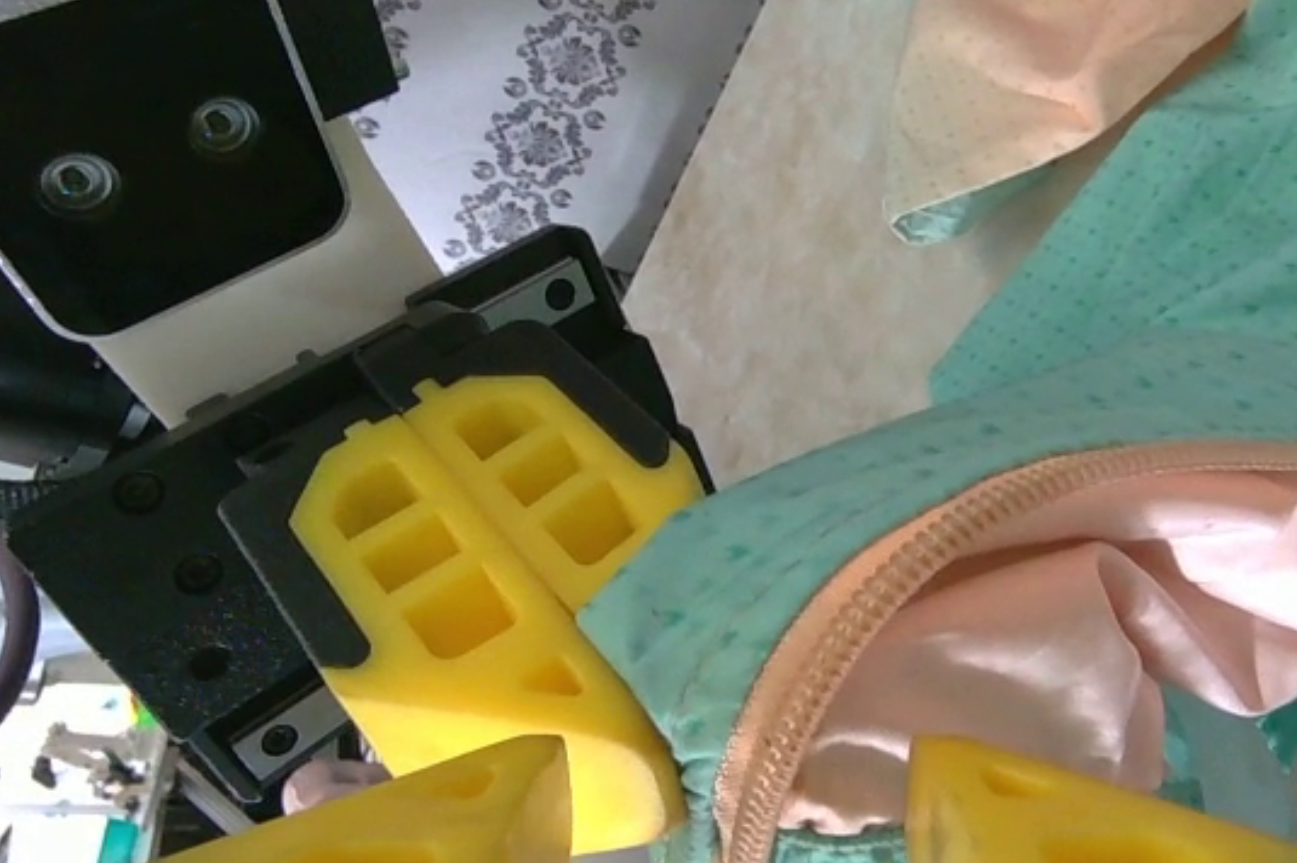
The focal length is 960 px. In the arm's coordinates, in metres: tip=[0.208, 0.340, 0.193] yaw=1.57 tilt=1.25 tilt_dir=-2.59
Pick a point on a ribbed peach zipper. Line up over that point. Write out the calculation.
Ribbed peach zipper: pixel (847, 612)
Where the gripper would land: (739, 782)
Error right in the image ~ 0.015 m
Error up in the image ~ 0.014 m
Image right, in the arm's axes = (cos(yaw), sin(yaw)) = (cos(1.57), sin(1.57)) = (0.001, 1.000)
Image up, in the arm's axes = (-sin(yaw), cos(yaw)) = (-1.000, 0.001)
Move = error right * image right + error up * image up = 0.015 * (0.001, 1.000) + 0.014 * (-1.000, 0.001) = (-0.014, 0.015) m
Target = tip + move = (0.208, 0.340) + (-0.014, 0.015) = (0.194, 0.355) m
Length of the move = sqrt((-0.014)**2 + 0.015**2) = 0.021 m
Lined up before moving (within 0.02 m)? 0.021 >= 0.02, so no
